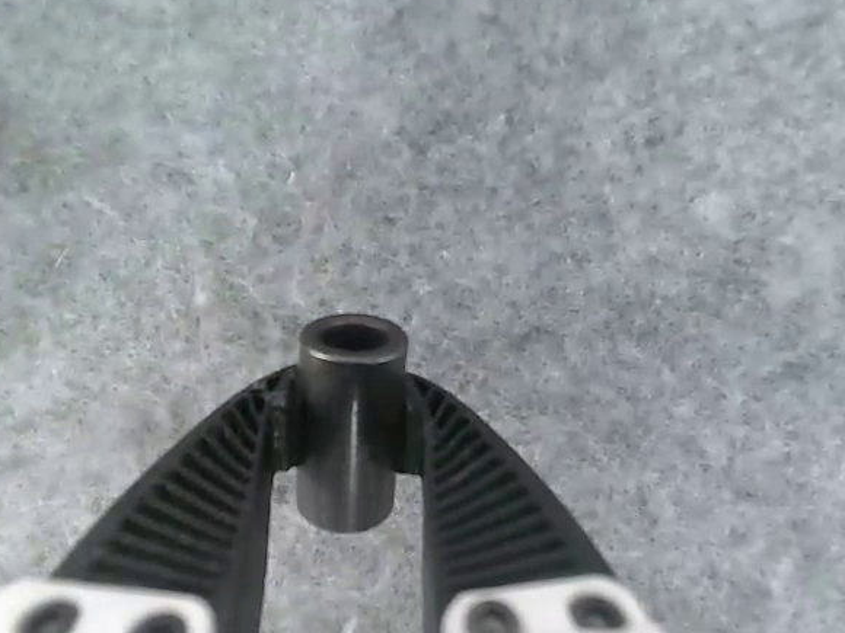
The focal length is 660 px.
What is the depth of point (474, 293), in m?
0.159
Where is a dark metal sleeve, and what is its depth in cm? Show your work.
Location: (351, 363)
Opposite edges: (347, 532), (353, 315)
Apparent span = sqrt((353 - 347)^2 + (532 - 315)^2) = 217 px
Real span: about 4.0 cm
Depth = focal length * real span / apparent span = 660 * 4.0 / 217 = 12.2 cm
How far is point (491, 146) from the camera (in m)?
0.159
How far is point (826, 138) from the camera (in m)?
0.156
